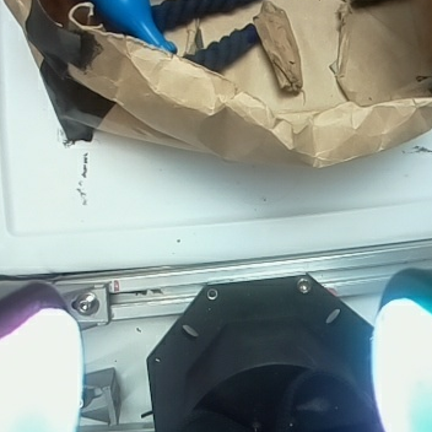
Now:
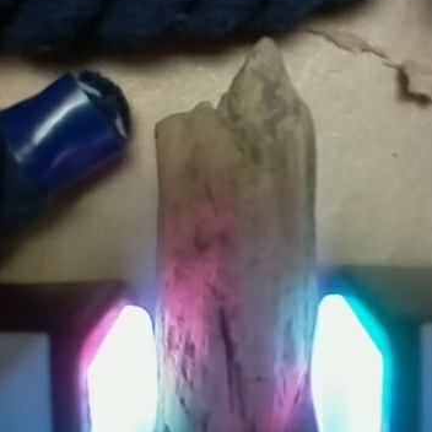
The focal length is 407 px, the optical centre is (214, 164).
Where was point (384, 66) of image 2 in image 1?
out of view
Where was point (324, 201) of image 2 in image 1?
[292, 21]
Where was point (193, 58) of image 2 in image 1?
[256, 1]
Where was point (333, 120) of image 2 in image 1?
[288, 5]
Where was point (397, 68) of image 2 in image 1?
out of view
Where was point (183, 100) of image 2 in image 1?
[257, 10]
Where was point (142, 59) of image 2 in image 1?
[246, 5]
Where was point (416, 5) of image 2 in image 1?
out of view
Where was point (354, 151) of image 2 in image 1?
[295, 9]
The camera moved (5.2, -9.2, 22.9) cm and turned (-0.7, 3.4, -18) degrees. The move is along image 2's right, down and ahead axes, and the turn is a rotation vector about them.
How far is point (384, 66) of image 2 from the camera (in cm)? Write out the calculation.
Match in image 1: out of view, so can't triangulate
Depth by eye ≈ 6.3 cm
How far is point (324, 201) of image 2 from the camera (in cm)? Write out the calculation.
Match in image 1: (292, 21)
Lens distortion: small
Corrected for the turn = (292, 21) rotated by (0.7, -3.4, 18) degrees = (308, 44)
Shift in y = 44 - 201 = -157 px
Pixels from centre = 44 - 164 = -120 px
Depth = (focal length * move down - pixels from centre * move ahead) / shift = (407 * (-9.2) - (-120) * 22.9) / (-157) = (-3744.4 - (-2748)) / (-157) = -996.4 / (-157) = 6.3 cm
